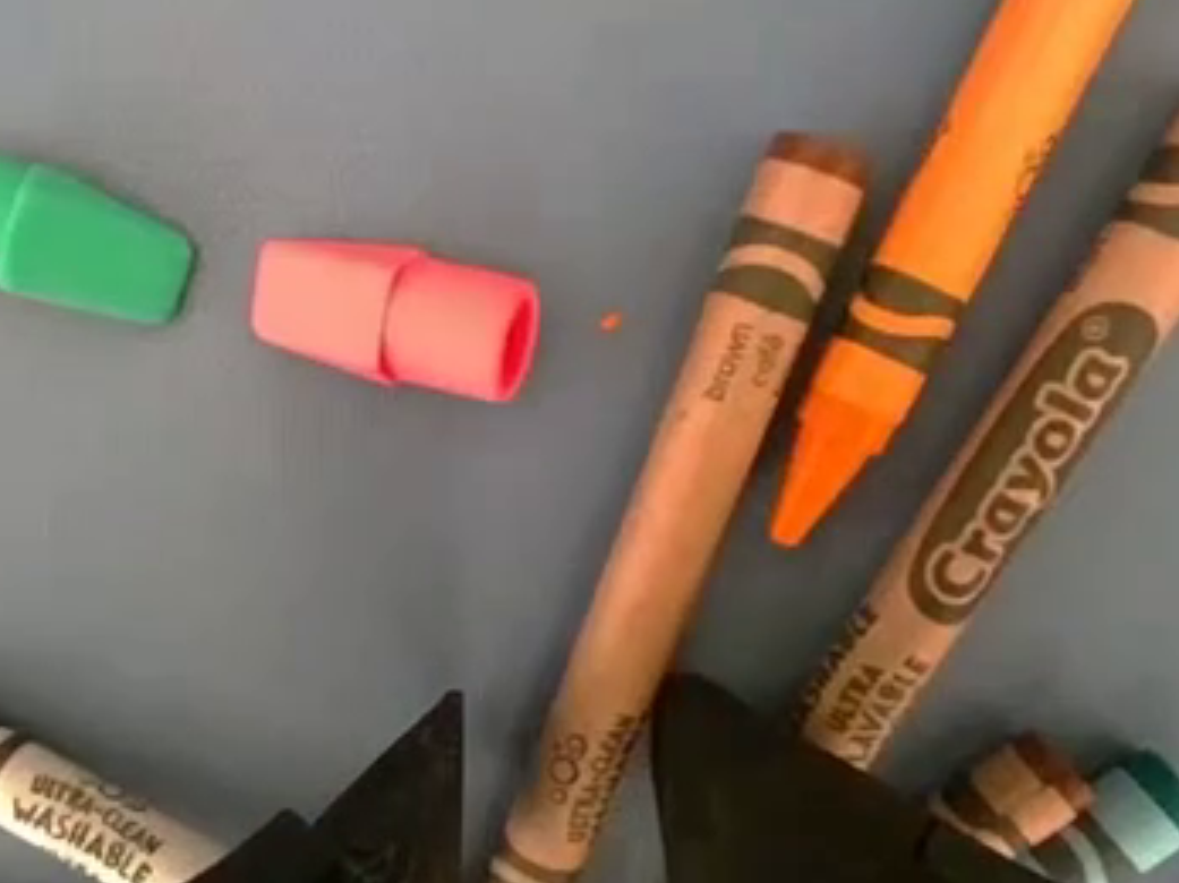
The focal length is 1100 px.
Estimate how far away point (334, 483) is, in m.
0.104
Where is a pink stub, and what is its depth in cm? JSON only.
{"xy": [399, 314], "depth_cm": 9.1}
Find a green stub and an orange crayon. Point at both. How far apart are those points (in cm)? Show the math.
Green stub: at (32, 232), depth ~ 9.1 cm
Orange crayon: at (976, 188), depth ~ 8.4 cm
Offset across the image ~ 7.5 cm
Depth offset = 9.1 - 8.4 = 0.7 cm
Straight-line distance = sqrt(offset across the image**2 + depth offset**2) = sqrt(7.5**2 + 0.7**2) = 7.5 cm
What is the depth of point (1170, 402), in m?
0.095
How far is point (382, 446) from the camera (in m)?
0.102
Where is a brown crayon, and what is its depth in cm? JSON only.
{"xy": [654, 558], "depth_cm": 9.5}
